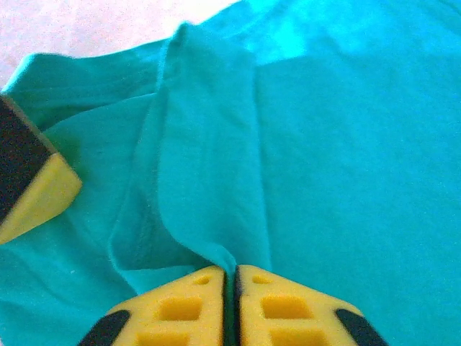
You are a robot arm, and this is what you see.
- Does the teal cloth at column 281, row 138 lie closer than 0.05 m to the tips of the claw?
= No.
